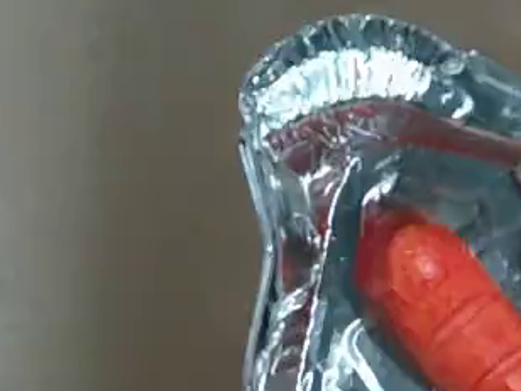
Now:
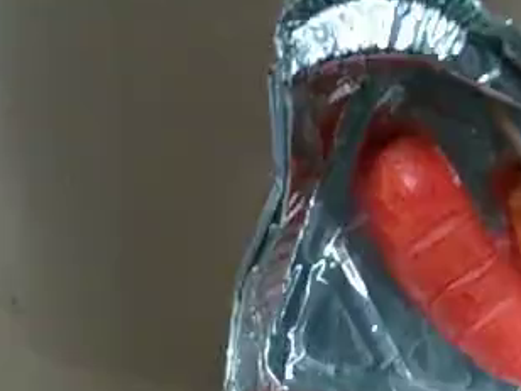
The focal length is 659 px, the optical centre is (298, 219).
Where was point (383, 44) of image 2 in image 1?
moved
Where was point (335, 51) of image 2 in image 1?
moved
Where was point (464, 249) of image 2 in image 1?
moved
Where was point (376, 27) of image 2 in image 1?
moved
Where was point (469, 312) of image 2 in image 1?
moved
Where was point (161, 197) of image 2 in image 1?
out of view
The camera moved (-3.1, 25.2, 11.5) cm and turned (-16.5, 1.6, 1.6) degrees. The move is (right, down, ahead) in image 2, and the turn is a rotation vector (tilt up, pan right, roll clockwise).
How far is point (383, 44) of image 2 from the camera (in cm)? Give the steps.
Match in image 1: it moved, so can't triangulate
Depth ≈ 13.1 cm
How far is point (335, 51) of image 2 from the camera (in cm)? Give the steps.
Match in image 1: it moved, so can't triangulate
Depth ≈ 13.1 cm
